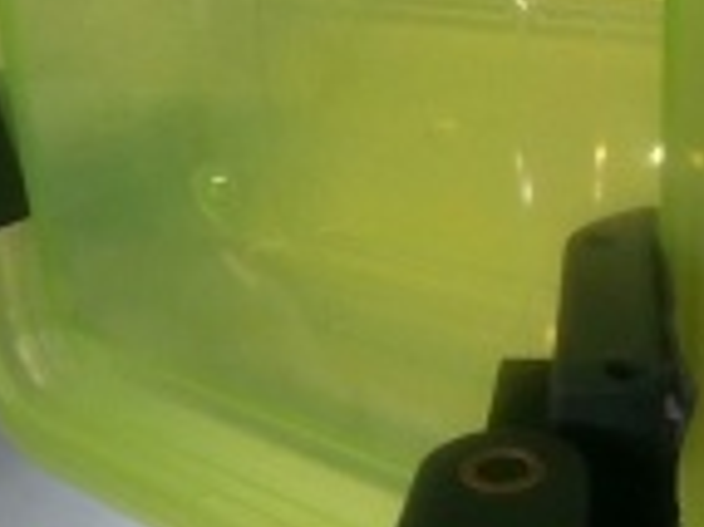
### How far does the spot at pixel <696, 71> lie from the point of view of this shot? (Unit: millimeters)
84 mm

### From where this photo was taken, how far away is the spot at pixel <504, 470>? (Unit: millimeters)
72 mm

### what depth is the spot at pixel <573, 494> at
(Unit: millimeters)
66 mm

### Is the spot at pixel <652, 450> more than 30 mm from where the picture was taken?
Yes

### What is the true 3D distance from the spot at pixel <573, 494> to the spot at pixel <696, 71>? (Unit: millimeters)
38 mm

### Estimate, in the real 3D scene, the distance from the spot at pixel <504, 470> to the spot at pixel <652, 450>. (Unit: millimeters)
10 mm

